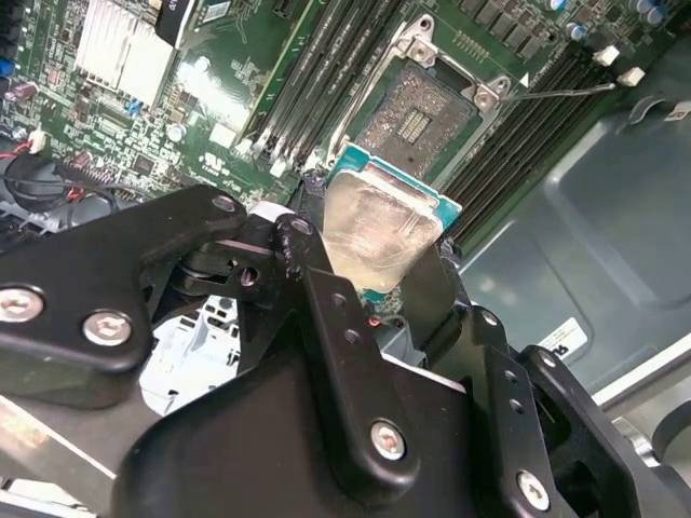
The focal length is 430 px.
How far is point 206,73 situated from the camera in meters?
0.243

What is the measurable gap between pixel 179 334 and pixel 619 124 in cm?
31.6

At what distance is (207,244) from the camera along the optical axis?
96 mm

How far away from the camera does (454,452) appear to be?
0.075 meters

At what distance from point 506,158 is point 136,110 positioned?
0.227m

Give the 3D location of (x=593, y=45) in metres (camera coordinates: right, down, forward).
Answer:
(0.126, -0.107, 0.214)

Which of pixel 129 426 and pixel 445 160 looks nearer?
pixel 129 426

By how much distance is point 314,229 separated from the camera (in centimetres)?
11.6

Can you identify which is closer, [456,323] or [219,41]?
[456,323]

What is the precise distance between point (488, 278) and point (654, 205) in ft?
0.340

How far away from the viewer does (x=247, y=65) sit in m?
0.240

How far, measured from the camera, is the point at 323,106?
250 mm

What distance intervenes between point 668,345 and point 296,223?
14.4cm

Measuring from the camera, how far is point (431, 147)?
26.2 centimetres

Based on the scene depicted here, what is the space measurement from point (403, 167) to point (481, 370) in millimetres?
193

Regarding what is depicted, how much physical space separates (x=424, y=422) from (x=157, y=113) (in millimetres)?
248

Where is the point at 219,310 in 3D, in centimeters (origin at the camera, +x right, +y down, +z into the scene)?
(-10.0, 4.3, 34.8)

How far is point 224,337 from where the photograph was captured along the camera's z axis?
0.264 m

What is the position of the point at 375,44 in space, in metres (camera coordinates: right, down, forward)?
(0.017, -0.115, 0.231)

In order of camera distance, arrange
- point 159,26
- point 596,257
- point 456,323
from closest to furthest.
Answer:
point 456,323, point 159,26, point 596,257

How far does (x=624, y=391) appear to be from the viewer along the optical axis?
0.167 m

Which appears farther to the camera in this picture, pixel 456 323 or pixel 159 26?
pixel 159 26

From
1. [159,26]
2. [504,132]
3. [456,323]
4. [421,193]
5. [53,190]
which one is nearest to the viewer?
[456,323]
